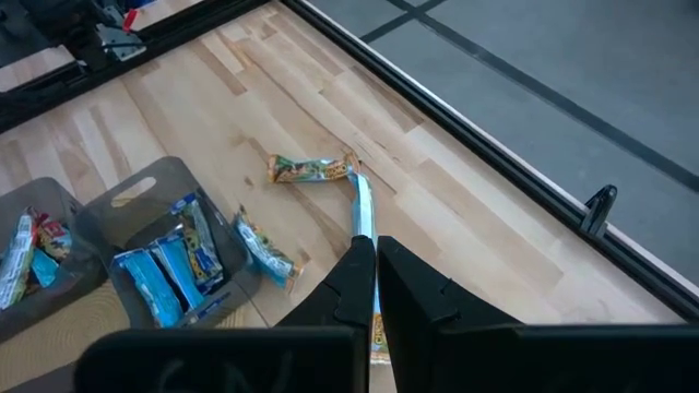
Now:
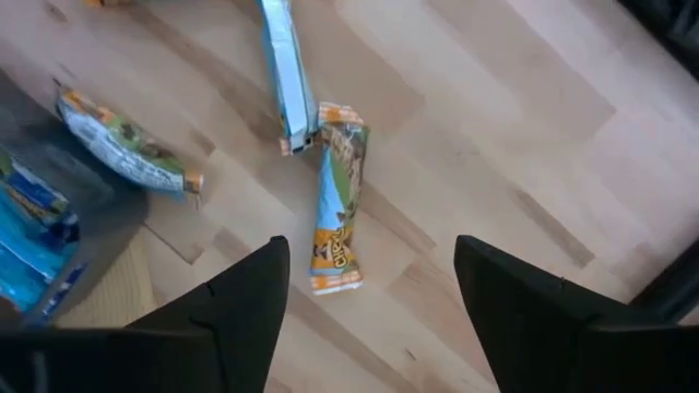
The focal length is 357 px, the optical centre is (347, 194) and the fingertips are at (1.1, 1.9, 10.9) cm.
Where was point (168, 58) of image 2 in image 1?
[299, 210]
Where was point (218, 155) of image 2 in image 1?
[311, 264]
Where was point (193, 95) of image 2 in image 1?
[306, 230]
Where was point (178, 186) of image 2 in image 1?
[286, 271]
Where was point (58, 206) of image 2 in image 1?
[212, 271]
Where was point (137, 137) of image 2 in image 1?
[269, 244]
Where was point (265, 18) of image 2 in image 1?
[359, 193]
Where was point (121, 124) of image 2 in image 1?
[263, 236]
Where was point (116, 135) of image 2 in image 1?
[259, 240]
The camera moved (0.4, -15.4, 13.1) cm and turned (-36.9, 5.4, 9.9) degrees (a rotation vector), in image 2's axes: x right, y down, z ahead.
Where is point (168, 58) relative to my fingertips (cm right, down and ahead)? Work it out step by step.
In image 1: (299, 210)
Lens distortion: small
Without the rotation = (299, 210) rotated by (36.9, -5.4, -9.9) degrees = (231, -36)
Parallax in y = -36 - 58 = -94 px
Pixels from centre = -36 - 194 = -230 px
Depth = (focal length * move down - pixels from centre * move ahead) / parallax = (357 * (-15.4) - (-230) * 13.1) / (-94) = (-5497.8 - (-3013)) / (-94) = -2484.8 / (-94) = 26.4 cm
Right of the camera ≈ -13.3 cm
Down from the camera ≈ -10.2 cm
Offset = (right, down, depth) - fingertips = (-13.3, -10.2, 26.4) - (1.1, 1.9, 10.9) = (-14.4, -12.1, 15.5) cm
If I closed now, would that point be between the fingertips? no
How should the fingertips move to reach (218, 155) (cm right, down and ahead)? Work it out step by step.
In image 1: (311, 264)
Lens distortion: small
Without the rotation = (311, 264) rotated by (36.9, -5.4, -9.9) degrees = (263, 31)
Parallax in y = 31 - 155 = -124 px
Pixels from centre = 31 - 194 = -163 px
Depth = (focal length * move down - pixels from centre * move ahead) / parallax = (357 * (-15.4) - (-163) * 13.1) / (-124) = (-5497.8 - (-2135.3)) / (-124) = -3362.5 / (-124) = 27.1 cm
Right of the camera = (x - centre x) * depth / focal length = (218 - 347) * 27.1 / 357 = -9.8 cm
Down from the camera = (y - centre y) * depth / focal length = (155 - 194) * 27.1 / 357 = -3.0 cm
Offset = (right, down, depth) - fingertips = (-9.8, -3.0, 27.1) - (1.1, 1.9, 10.9) = (-10.9, -4.9, 16.2) cm
If I closed now, would that point be between the fingertips? no
